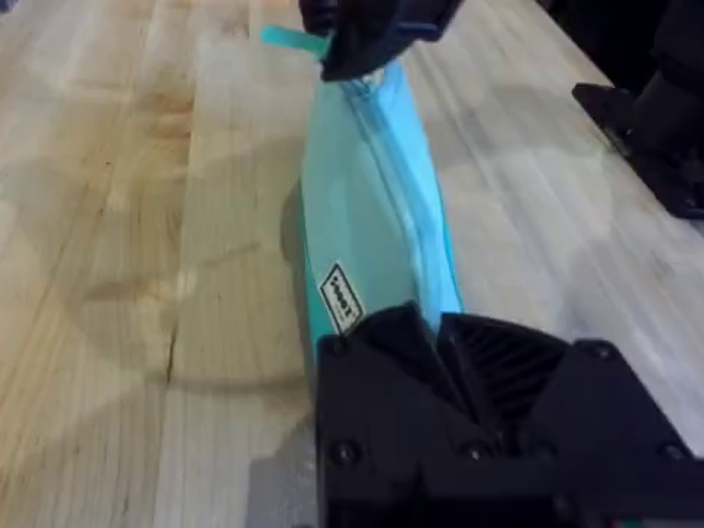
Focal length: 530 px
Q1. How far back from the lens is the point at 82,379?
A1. 23.4 centimetres

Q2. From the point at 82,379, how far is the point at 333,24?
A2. 20.0 centimetres

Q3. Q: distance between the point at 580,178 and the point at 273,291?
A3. 29.8 centimetres

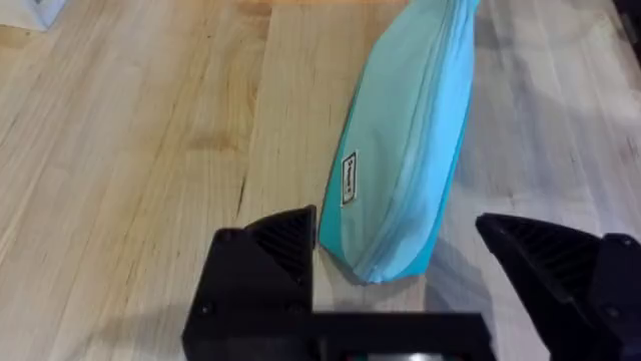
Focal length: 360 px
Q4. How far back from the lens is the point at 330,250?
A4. 24.8 centimetres

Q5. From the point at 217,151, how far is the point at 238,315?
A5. 19.1 centimetres

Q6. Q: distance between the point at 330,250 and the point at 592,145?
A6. 25.9 centimetres

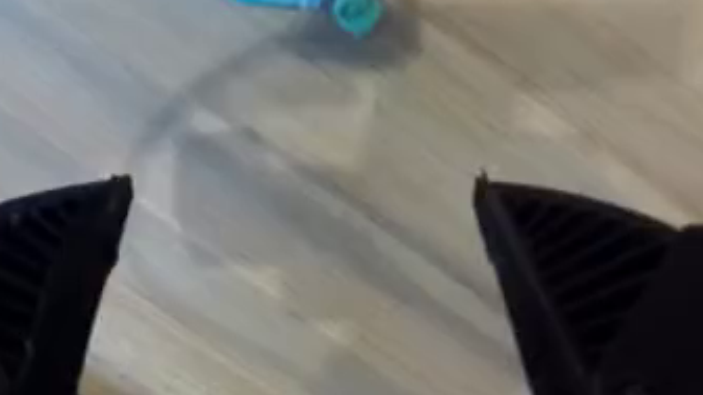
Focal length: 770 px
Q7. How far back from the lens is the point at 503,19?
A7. 33.6 centimetres

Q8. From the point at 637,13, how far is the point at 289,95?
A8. 15.6 centimetres

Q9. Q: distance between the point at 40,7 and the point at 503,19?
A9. 20.4 centimetres

